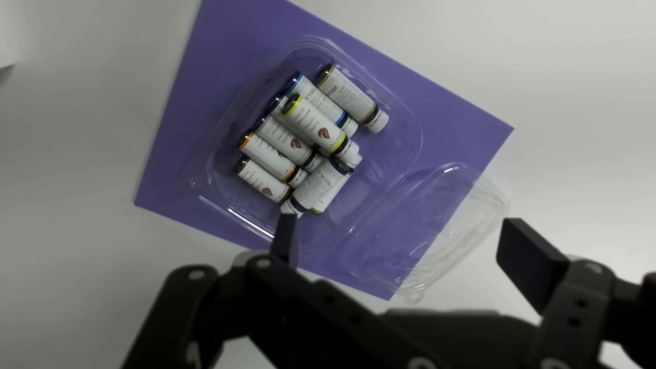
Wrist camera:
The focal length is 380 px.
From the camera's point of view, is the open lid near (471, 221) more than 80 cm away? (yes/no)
no
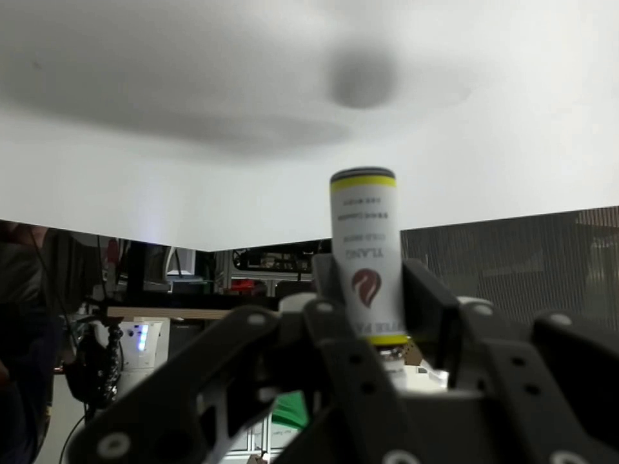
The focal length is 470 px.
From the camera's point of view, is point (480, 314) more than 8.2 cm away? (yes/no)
yes
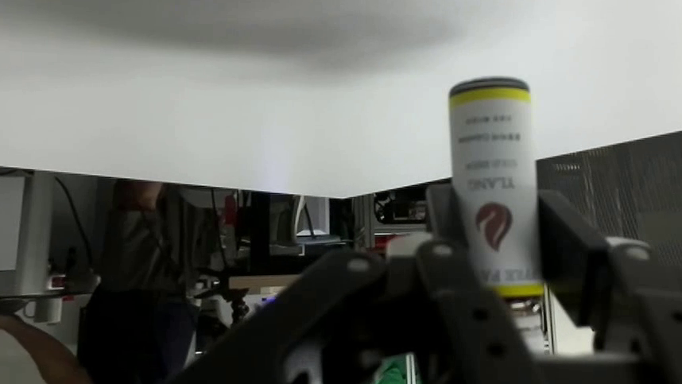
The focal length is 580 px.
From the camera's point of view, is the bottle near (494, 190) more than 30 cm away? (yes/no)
no
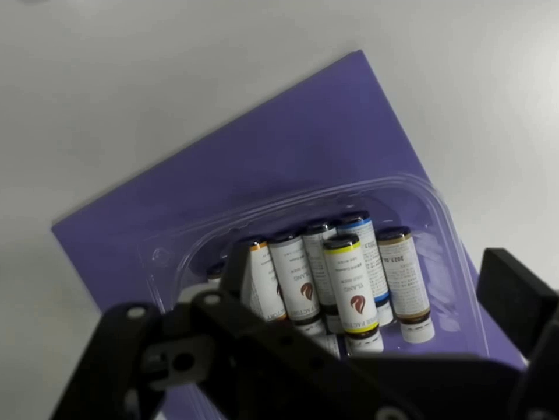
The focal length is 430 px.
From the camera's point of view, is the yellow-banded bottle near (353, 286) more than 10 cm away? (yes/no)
yes
